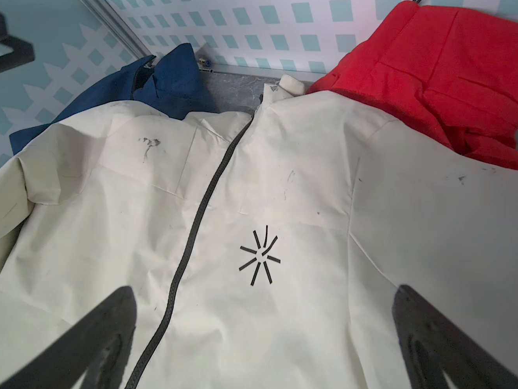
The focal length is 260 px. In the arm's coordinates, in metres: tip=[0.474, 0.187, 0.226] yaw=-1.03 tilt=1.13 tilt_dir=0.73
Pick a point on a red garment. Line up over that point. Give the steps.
Red garment: pixel (444, 66)
Spot straight below the gripper: (330, 335)
Offset right in the picture ≈ 0.145 m
Offset up in the picture ≈ 0.215 m
Picture right, in the arm's axes = (cos(yaw), sin(yaw)) = (cos(-1.03), sin(-1.03)) = (0.515, -0.857)
Picture up, in the arm's axes = (-sin(yaw), cos(yaw)) = (0.857, 0.515)
Move = offset right * picture right + offset up * picture up = 0.145 * (0.515, -0.857) + 0.215 * (0.857, 0.515) = (0.259, -0.014) m
New position = tip + move = (0.474, 0.187) + (0.259, -0.014) = (0.733, 0.173) m
Length of the move = sqrt(0.259^2 + (-0.014)^2) = 0.259 m
Lined up already (within 0.02 m)? 0.259 >= 0.02, so no
